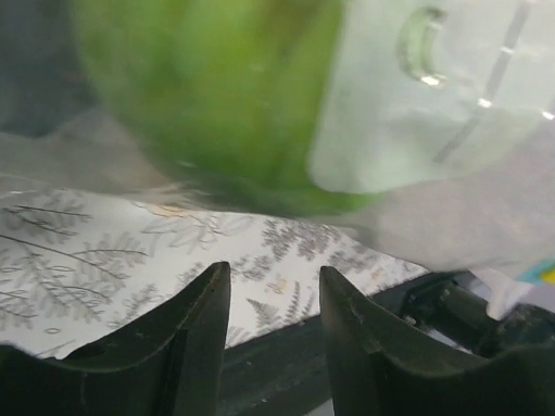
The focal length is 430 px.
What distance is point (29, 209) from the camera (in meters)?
0.14

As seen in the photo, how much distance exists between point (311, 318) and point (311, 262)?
5.7 cm

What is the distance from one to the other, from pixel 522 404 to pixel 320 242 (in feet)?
0.82

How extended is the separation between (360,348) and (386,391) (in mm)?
19

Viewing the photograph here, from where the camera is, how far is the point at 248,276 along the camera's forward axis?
0.24 m

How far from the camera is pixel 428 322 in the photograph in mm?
507

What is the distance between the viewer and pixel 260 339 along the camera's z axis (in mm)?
281

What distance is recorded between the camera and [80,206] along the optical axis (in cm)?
15.7

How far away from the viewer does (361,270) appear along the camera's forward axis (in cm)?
34.5

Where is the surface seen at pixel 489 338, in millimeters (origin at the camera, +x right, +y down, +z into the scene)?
(231, 142, 456)

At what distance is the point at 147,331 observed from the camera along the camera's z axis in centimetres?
8.5

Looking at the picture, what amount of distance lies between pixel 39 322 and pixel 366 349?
0.14 metres

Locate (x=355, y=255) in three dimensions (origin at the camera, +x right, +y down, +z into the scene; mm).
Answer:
(60, 37, 326)

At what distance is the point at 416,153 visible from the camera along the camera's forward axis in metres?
0.07

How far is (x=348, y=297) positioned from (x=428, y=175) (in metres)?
0.05

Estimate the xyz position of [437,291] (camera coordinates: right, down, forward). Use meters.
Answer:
(0.187, 0.098, 0.493)

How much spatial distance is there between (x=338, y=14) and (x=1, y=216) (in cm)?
13.5

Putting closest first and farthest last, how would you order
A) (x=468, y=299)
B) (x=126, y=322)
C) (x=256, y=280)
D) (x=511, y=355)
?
(x=511, y=355) < (x=126, y=322) < (x=256, y=280) < (x=468, y=299)

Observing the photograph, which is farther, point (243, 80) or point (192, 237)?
point (192, 237)

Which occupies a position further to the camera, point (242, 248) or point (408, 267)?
point (408, 267)

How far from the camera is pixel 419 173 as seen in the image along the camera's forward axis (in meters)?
0.07

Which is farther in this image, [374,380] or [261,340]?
[261,340]

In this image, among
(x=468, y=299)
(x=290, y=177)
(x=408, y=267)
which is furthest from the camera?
(x=468, y=299)
